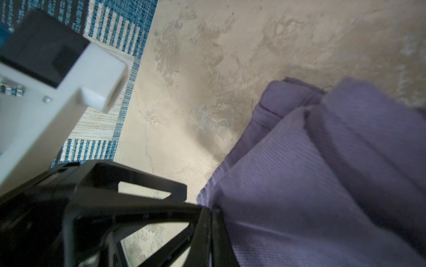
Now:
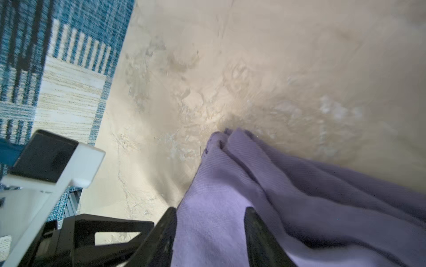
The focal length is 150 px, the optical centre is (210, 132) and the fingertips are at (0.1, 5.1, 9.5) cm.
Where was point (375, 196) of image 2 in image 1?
out of view
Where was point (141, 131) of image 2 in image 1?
[169, 105]
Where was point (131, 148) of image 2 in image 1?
[158, 123]
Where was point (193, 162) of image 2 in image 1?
[225, 131]
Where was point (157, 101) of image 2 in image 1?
[186, 73]
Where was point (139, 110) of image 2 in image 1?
[167, 85]
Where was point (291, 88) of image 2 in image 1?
[356, 32]
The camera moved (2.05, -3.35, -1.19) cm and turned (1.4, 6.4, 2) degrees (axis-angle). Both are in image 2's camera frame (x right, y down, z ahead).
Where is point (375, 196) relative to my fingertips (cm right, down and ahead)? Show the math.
Same point in image 1: out of view, so can't triangulate
Depth by eye ≈ 10.2 cm
Right of the camera ≈ 11.3 cm
Down from the camera ≈ 4.1 cm
Offset = (right, down, depth) - fingertips = (11.3, 4.1, 10.2) - (0.1, 5.1, 9.5) = (11.2, -1.0, 0.7) cm
Between the fingers? no
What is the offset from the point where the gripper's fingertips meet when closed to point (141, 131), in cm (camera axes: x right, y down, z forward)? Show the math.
Same point in image 1: (169, 105)
Lens distortion: small, but non-square pixels can throw off triangulation
Depth by eye ≈ 27.4 cm
Right of the camera = (x - centre x) × depth / focal length = (141 - 210) × 27.4 / 150 = -12.6 cm
Down from the camera = (y - centre y) × depth / focal length = (131 - 132) × 27.4 / 150 = -0.2 cm
Offset = (right, down, depth) - fingertips = (-12.6, -0.2, 27.4) - (0.1, 5.1, 9.5) = (-12.7, -5.3, 17.9) cm
Between the fingers? no
